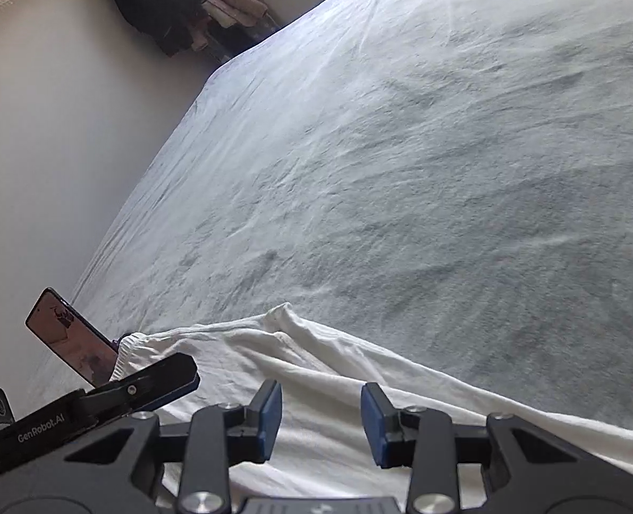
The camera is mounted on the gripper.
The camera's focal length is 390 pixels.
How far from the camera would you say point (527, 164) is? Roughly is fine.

Around 24 cm

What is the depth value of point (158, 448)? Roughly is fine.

Around 8 cm

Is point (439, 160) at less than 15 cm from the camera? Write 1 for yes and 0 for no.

0

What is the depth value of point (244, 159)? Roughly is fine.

Around 63 cm

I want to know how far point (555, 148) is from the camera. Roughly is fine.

Around 23 cm

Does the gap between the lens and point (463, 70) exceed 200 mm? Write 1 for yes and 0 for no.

1

